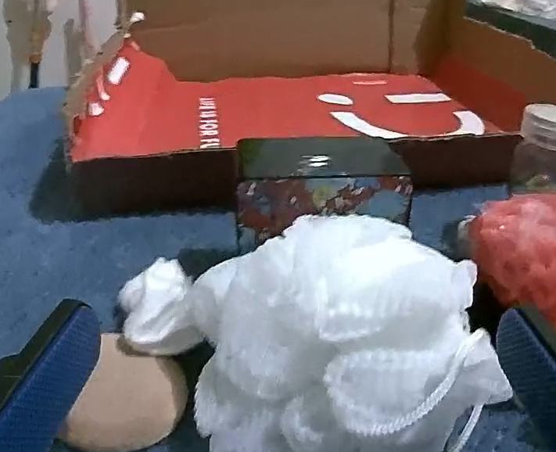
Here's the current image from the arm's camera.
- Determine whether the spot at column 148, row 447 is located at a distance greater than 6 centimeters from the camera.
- yes
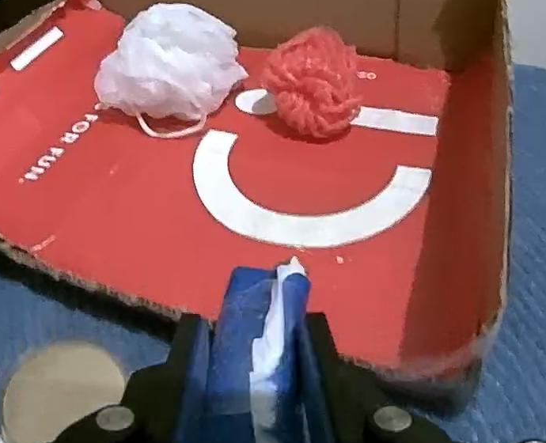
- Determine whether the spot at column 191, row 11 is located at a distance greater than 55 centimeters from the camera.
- no
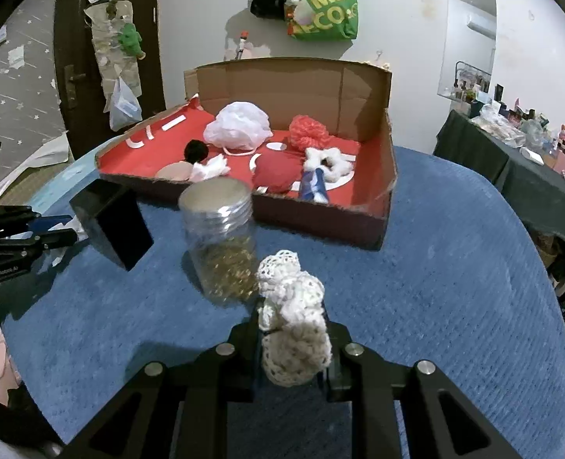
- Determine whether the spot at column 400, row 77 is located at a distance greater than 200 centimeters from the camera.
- no
